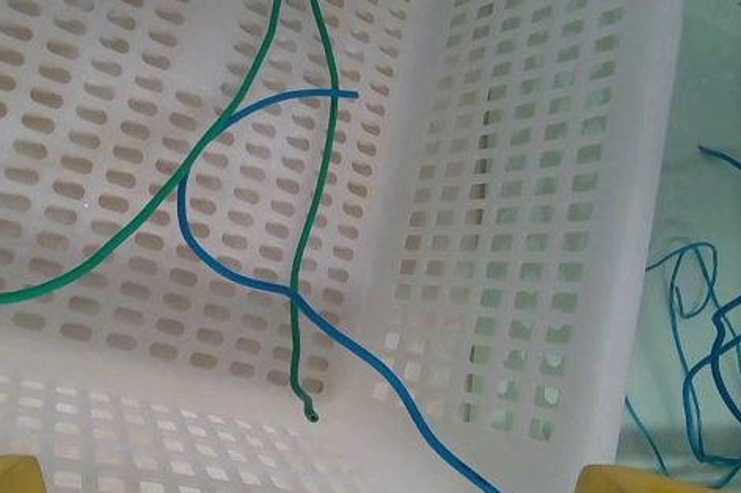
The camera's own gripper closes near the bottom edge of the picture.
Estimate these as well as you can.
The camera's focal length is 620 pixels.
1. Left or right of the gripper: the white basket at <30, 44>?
left
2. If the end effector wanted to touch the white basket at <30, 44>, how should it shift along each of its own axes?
left 98 millimetres, up 47 millimetres and forward 156 millimetres
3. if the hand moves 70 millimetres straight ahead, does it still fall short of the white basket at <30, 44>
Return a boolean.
true
